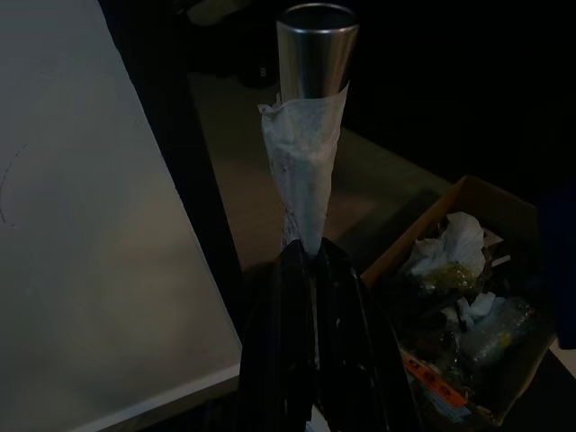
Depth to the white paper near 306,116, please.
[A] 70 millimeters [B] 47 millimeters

A

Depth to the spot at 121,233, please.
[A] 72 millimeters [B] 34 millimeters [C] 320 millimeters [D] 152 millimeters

C

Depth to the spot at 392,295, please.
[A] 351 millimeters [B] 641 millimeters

B

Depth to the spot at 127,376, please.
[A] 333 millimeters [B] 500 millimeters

B

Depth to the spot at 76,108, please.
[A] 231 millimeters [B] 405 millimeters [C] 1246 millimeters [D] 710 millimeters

A

